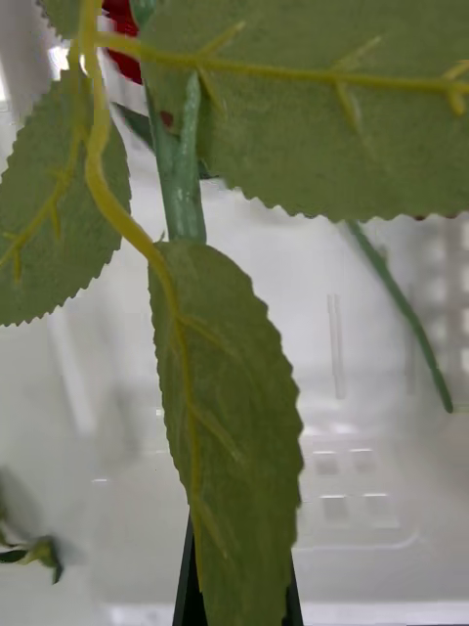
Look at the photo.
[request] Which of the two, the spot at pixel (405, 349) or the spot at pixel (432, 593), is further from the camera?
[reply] spot at pixel (405, 349)
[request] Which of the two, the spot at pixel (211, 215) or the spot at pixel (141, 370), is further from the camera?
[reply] spot at pixel (141, 370)
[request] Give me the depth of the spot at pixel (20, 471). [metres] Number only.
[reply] 0.321
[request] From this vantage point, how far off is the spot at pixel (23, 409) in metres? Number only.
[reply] 0.303
